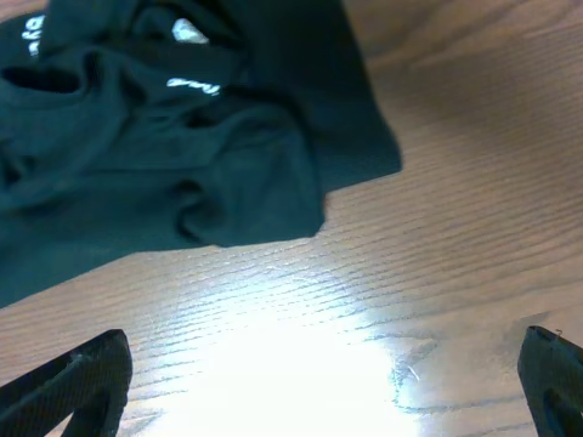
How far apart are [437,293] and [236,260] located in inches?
5.35

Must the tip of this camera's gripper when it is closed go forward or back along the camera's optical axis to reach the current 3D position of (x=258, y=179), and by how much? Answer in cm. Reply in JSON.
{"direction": "forward", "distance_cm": 16.1}

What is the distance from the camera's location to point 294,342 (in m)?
0.265

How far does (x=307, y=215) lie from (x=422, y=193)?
0.251 ft

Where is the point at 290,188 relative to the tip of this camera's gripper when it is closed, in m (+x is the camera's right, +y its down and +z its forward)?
(-0.007, -0.054, 0.163)

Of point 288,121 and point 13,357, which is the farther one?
point 13,357

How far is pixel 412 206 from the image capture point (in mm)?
254

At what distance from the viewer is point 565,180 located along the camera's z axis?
9.68 inches

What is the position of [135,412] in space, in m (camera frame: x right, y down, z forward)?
(-0.105, 0.132, 0.275)

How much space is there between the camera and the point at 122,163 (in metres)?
0.256

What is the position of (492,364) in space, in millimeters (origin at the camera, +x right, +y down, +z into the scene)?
(136, 99, 256)

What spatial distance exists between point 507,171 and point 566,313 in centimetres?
10.5

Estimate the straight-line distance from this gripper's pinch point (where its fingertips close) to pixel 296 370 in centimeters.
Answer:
18.4

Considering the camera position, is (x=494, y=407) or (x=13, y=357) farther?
(x=13, y=357)

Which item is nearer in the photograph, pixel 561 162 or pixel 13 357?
pixel 561 162

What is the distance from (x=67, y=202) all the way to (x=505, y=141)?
286 mm

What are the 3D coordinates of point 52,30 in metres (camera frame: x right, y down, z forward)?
(-0.148, -0.117, 0.256)

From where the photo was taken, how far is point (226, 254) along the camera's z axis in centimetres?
26.5

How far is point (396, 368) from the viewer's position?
26.1cm

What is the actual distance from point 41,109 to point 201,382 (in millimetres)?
203

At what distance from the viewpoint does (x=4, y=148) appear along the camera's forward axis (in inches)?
10.49

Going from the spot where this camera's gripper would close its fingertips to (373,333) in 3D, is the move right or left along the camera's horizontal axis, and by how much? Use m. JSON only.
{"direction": "right", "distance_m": 0.048}

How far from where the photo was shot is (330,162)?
0.251 m

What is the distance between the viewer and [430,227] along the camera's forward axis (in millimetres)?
254

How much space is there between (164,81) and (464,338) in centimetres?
25.5
